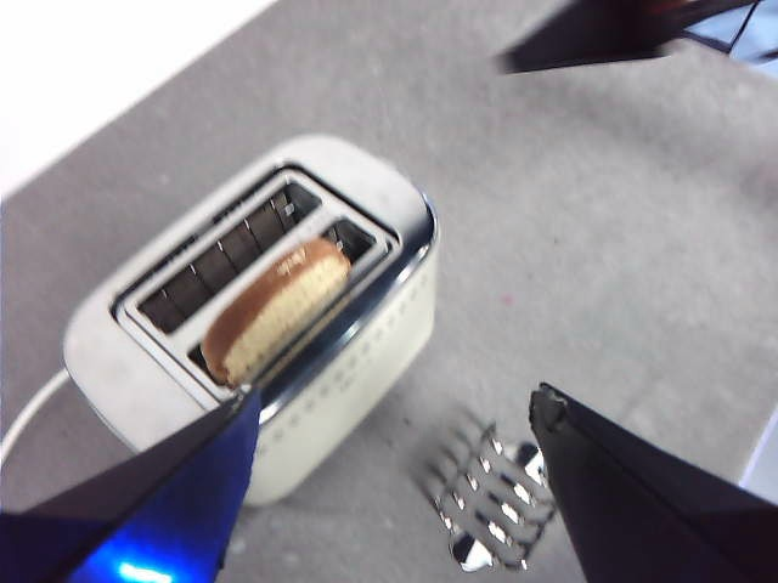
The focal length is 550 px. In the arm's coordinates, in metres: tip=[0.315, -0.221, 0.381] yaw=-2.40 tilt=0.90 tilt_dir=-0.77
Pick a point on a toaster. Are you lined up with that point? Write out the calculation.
Toaster: at (353, 352)
Where the gripper would land if lowered straight down: (431, 559)
Gap right in the picture ≈ -0.044 m
Gap up in the picture ≈ 0.108 m
Picture right, in the arm's axes = (cos(yaw), sin(yaw)) = (cos(-2.40), sin(-2.40)) = (-0.737, -0.675)
Picture up, in the arm's axes = (-sin(yaw), cos(yaw)) = (0.675, -0.737)
Move = gap right * picture right + gap up * picture up = -0.044 * (-0.737, -0.675) + 0.108 * (0.675, -0.737) = (0.105, -0.050) m
Target = tip + move = (0.315, -0.221) + (0.105, -0.050) = (0.420, -0.271) m
Length of the move = sqrt(0.105^2 + (-0.050)^2) = 0.116 m
Lined up (within 0.02 m)? 0.116 >= 0.02, so no
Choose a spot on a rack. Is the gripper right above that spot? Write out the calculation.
Rack: at (492, 510)
Where the gripper would land if lowered straight down: (431, 559)
Gap right in the picture ≈ 0.052 m
Gap up in the picture ≈ 0.036 m
Picture right, in the arm's axes = (cos(yaw), sin(yaw)) = (cos(-2.40), sin(-2.40)) = (-0.737, -0.675)
Picture up, in the arm's axes = (-sin(yaw), cos(yaw)) = (0.675, -0.737)
Move = gap right * picture right + gap up * picture up = 0.052 * (-0.737, -0.675) + 0.036 * (0.675, -0.737) = (-0.014, -0.062) m
Target = tip + move = (0.315, -0.221) + (-0.014, -0.062) = (0.301, -0.283) m
Length of the move = sqrt((-0.014)^2 + (-0.062)^2) = 0.064 m
Lined up (within 0.02 m)? 0.064 >= 0.02, so no
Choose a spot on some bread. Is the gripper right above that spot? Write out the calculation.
Bread: at (277, 310)
Where the gripper would land if lowered straight down: (431, 559)
Gap right in the picture ≈ -0.083 m
Gap up in the picture ≈ 0.115 m
Picture right, in the arm's axes = (cos(yaw), sin(yaw)) = (cos(-2.40), sin(-2.40)) = (-0.737, -0.675)
Picture up, in the arm's axes = (-sin(yaw), cos(yaw)) = (0.675, -0.737)
Move = gap right * picture right + gap up * picture up = -0.083 * (-0.737, -0.675) + 0.115 * (0.675, -0.737) = (0.139, -0.029) m
Target = tip + move = (0.315, -0.221) + (0.139, -0.029) = (0.454, -0.250) m
Length of the move = sqrt(0.139^2 + (-0.029)^2) = 0.142 m
Lined up (within 0.02 m)? 0.142 >= 0.02, so no
